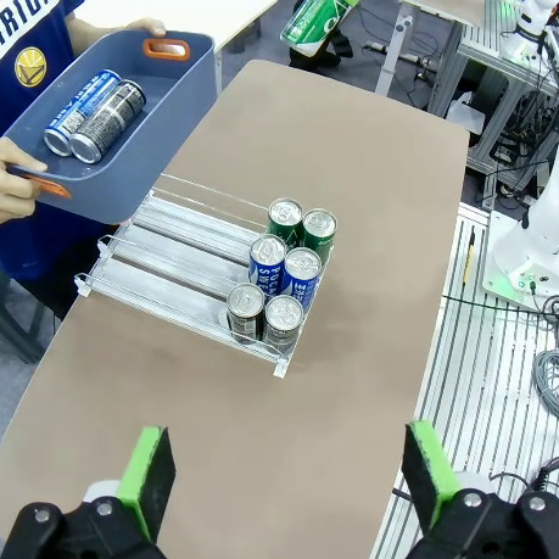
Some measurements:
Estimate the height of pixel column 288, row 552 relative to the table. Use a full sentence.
Pixel column 288, row 552 is 0 centimeters above the table.
